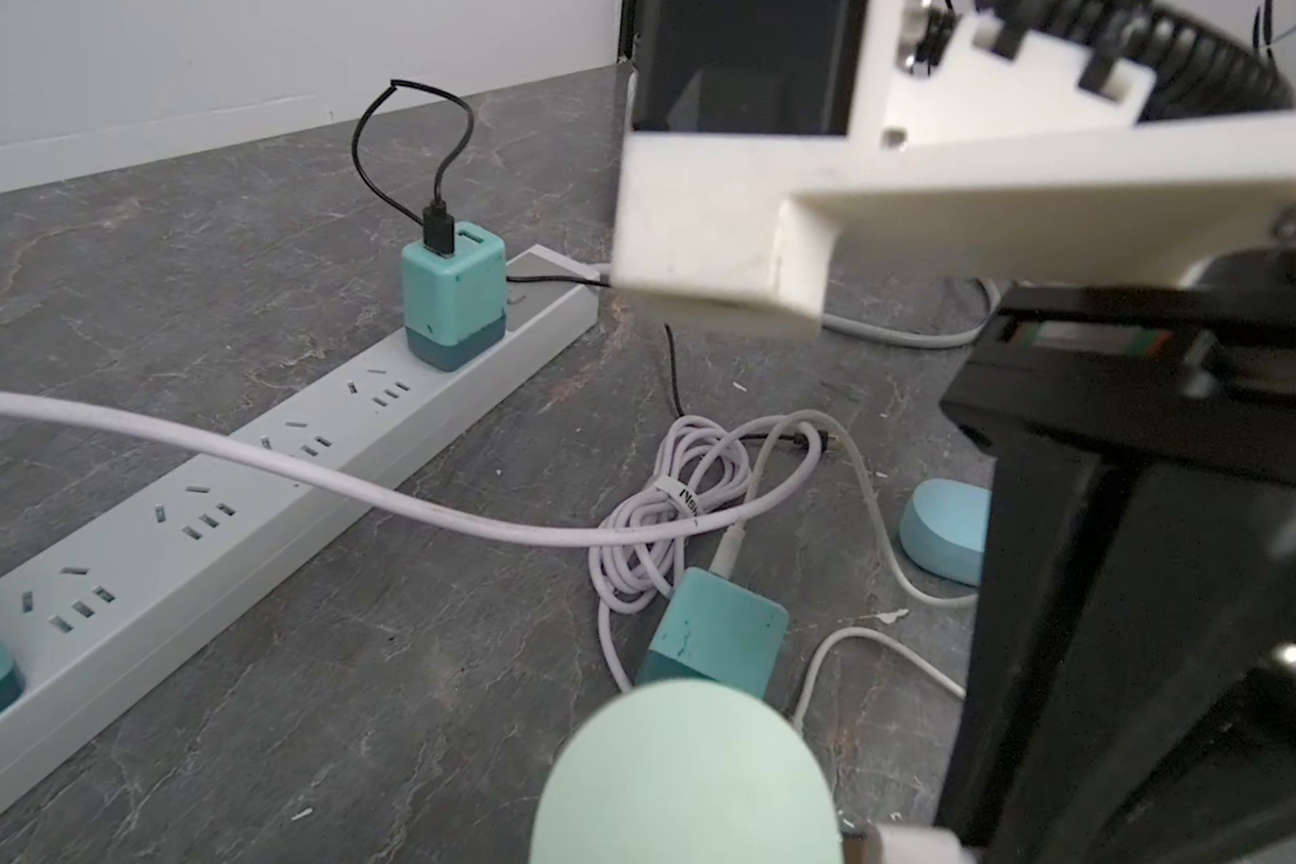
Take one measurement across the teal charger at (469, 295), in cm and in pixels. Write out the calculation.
Real span ≈ 4.2 cm
Edge pixels: (404, 298), (506, 294)
Apparent span = sqrt((506 - 404)^2 + (298 - 294)^2) = 102 px
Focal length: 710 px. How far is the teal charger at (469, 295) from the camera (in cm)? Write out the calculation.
Depth = focal length * real span / apparent span = 710 * 4.2 / 102 = 29.2 cm
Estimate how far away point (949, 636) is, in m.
0.30
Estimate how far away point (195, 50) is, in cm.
47.9
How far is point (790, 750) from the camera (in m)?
0.09
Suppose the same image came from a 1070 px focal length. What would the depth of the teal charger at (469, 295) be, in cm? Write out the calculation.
Depth = focal length * real span / apparent span = 1070 * 4.2 / 102 = 44.1 cm
